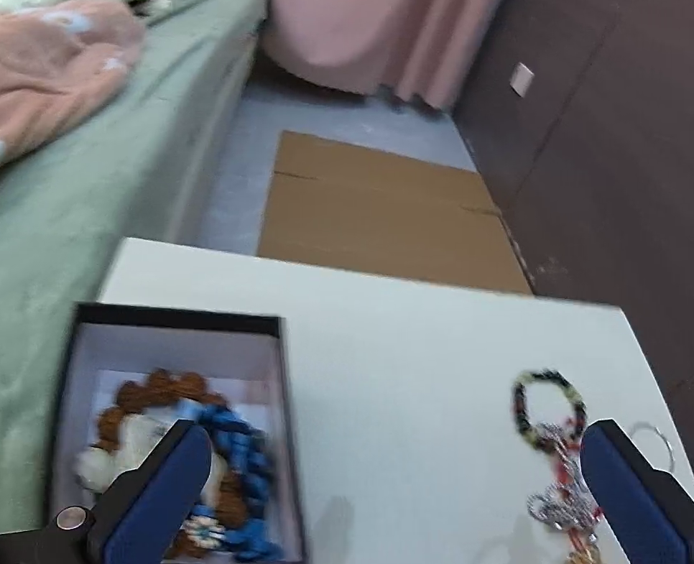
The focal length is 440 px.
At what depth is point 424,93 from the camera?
1.595 meters

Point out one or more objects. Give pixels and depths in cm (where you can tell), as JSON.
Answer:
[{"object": "blue bracelet", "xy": [246, 463]}, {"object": "black box", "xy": [286, 412], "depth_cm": 17.7}]

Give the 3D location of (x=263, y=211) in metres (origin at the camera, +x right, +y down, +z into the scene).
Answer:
(-0.202, -0.168, 1.040)

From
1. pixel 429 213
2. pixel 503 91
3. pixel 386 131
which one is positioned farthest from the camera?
pixel 386 131

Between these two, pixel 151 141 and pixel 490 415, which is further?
pixel 151 141

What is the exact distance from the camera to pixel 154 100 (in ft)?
1.482

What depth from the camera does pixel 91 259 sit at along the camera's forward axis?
281mm

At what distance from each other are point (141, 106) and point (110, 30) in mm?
179

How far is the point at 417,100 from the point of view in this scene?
5.832ft

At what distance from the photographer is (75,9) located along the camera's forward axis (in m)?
0.433

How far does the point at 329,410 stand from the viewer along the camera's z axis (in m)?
0.246

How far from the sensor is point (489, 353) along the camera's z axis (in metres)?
0.302

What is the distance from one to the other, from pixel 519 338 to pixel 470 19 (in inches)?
56.85

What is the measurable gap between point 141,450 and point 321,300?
16.2cm

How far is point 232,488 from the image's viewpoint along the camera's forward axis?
17.6 cm

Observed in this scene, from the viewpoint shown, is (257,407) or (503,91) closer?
(257,407)

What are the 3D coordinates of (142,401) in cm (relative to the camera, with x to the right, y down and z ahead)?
(-10.6, 6.0, 20.5)

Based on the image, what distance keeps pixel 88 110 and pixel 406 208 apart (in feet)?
2.989
